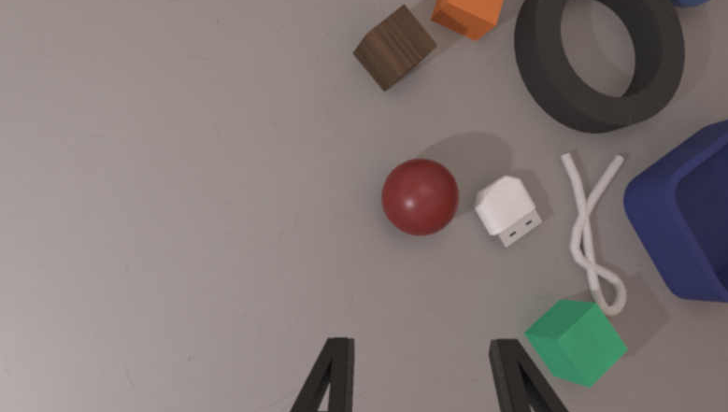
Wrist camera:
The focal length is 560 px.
Question: So how far is the tray located at <706, 210> from the cube located at <576, 341>? In cm, please. Roughly is fine. Digits only.
Answer: 16

Question: Depth to the point at <525, 229>, please. In cm, please. Roughly is fine. Digits only.
Answer: 34

Question: Give me the depth of the tray located at <706, 210>. In cm, please. Roughly is fine. Digits only.
Answer: 38

Question: what is distance of the plug located at <506, 210> to the camera
In cm, please. Roughly is fine. Digits only.
Answer: 33

